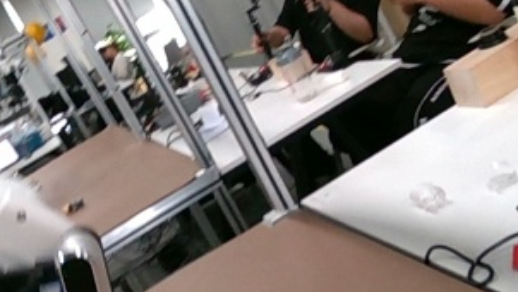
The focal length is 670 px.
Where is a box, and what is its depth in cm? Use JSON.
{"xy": [486, 76], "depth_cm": 137.7}
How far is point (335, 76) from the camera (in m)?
2.329
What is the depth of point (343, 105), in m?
2.189
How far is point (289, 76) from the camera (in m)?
2.408
